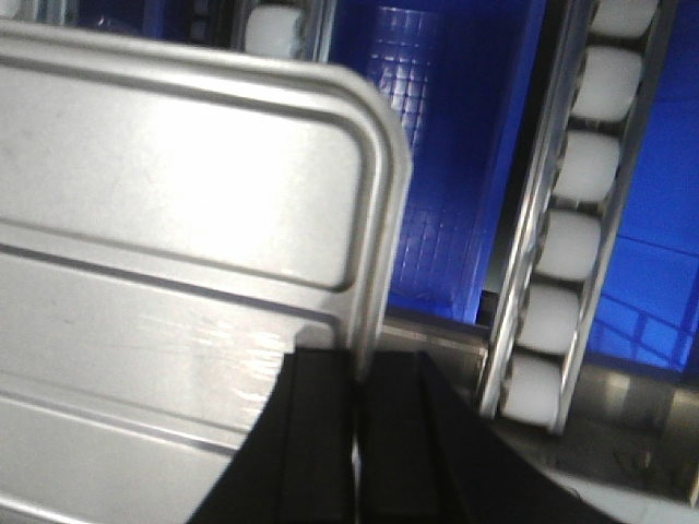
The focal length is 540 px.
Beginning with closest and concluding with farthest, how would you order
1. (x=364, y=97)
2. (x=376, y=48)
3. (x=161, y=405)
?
(x=364, y=97) < (x=161, y=405) < (x=376, y=48)

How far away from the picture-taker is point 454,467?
0.246ft

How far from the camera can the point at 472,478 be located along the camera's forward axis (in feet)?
0.237

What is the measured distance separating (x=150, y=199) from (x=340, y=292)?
0.050 meters

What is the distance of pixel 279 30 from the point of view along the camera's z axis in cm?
26.2

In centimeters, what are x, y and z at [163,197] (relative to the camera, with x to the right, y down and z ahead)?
(-4.4, -1.1, 12.9)

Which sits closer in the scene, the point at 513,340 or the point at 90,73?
the point at 90,73

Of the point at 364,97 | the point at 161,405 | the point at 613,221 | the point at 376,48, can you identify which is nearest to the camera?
the point at 364,97

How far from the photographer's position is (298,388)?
0.333 feet

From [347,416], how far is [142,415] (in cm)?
7.9

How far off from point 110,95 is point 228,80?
29 mm

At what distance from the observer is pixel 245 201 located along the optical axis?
0.126 metres

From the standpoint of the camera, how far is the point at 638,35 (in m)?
0.236

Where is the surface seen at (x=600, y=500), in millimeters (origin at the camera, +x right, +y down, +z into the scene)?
(111, 114, 241)

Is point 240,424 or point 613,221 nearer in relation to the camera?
point 240,424

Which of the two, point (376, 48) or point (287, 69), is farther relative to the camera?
point (376, 48)

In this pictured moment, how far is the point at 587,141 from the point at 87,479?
0.752 ft

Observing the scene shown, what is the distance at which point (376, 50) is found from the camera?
714 millimetres

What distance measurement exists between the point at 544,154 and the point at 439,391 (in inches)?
7.05

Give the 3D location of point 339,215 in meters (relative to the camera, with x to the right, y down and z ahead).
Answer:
(-0.002, -0.007, 0.122)

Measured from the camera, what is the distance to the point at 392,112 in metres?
0.113

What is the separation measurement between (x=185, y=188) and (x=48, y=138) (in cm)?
3.5

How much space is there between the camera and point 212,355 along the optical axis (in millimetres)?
139
